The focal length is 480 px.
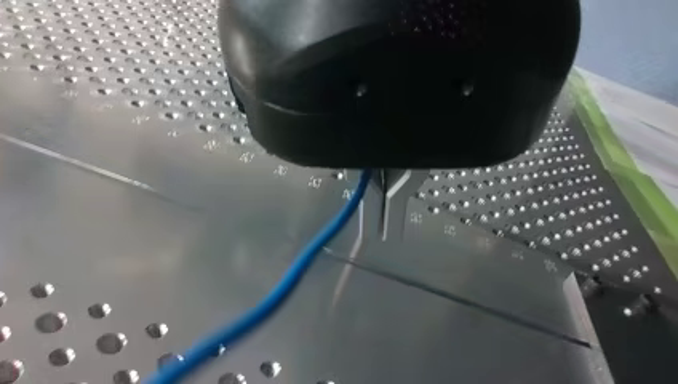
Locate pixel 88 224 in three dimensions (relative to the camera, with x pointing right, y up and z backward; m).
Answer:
(-0.101, -0.007, -0.192)

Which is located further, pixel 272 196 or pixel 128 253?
pixel 272 196

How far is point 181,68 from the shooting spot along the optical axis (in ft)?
1.089

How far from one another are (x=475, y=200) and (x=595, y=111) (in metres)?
0.369

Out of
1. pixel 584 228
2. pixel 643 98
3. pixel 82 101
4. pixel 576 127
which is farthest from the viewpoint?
pixel 643 98

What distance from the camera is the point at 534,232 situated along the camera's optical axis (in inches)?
11.76

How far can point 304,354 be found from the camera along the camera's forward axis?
17.4cm

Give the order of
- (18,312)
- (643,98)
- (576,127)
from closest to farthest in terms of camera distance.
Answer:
(18,312)
(576,127)
(643,98)

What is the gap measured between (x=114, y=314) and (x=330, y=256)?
0.093 meters

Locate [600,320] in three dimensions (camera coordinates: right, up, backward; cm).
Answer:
(12.5, -5.6, -23.9)

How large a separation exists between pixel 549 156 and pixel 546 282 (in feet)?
0.617

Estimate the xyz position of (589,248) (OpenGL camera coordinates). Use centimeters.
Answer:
(15.3, -2.6, -30.6)

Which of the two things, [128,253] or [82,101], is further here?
[82,101]

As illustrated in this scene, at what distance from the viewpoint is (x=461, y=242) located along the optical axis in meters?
0.265

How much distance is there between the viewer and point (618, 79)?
0.930 m

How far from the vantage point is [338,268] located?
0.713ft

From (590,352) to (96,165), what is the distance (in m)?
0.242

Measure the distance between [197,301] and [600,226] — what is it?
0.911 ft

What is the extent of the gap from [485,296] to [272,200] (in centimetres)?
11.4

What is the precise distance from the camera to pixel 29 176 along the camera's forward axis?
203 mm

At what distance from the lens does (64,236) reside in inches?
7.24

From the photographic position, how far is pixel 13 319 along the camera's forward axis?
0.151 metres

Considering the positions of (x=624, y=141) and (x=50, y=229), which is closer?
(x=50, y=229)
